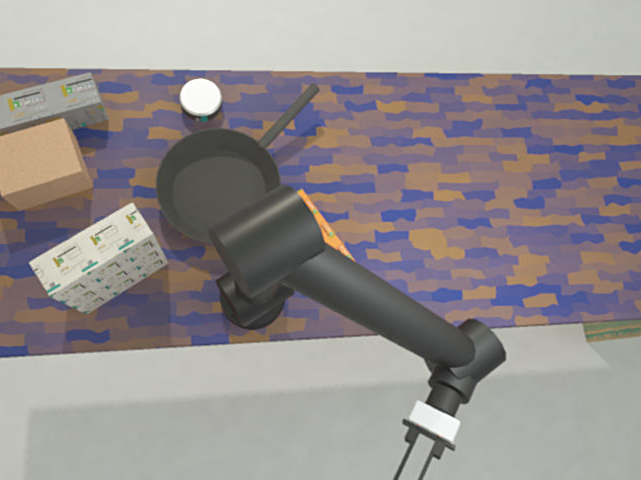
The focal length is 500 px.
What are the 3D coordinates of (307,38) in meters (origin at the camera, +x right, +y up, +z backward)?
(-0.056, 0.878, -2.160)

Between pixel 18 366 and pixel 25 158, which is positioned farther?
pixel 18 366

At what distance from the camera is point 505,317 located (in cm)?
101.7

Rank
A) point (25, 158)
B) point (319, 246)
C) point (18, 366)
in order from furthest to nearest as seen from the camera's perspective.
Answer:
1. point (18, 366)
2. point (25, 158)
3. point (319, 246)

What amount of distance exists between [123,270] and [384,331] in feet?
1.42

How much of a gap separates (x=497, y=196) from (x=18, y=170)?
0.95 m

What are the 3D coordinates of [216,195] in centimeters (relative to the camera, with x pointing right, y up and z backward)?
(-20.7, 8.9, -98.0)

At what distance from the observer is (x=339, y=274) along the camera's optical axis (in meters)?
0.60

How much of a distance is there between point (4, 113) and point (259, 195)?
496 mm

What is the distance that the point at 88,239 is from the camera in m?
0.72

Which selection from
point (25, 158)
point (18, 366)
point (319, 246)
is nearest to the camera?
point (319, 246)

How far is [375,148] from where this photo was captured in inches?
42.32

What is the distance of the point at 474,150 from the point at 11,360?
5.167 feet

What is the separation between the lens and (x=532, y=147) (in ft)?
3.75

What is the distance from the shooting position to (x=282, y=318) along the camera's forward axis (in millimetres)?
939

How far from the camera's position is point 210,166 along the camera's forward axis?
0.99 m

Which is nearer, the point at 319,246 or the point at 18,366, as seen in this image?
the point at 319,246

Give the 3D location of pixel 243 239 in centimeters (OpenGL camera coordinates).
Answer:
(-8.1, 0.1, -51.6)

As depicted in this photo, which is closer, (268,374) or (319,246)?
(319,246)

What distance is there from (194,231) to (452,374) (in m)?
0.53

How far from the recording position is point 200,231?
0.95 metres

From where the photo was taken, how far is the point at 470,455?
70.25 inches

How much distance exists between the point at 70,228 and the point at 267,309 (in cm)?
42.0
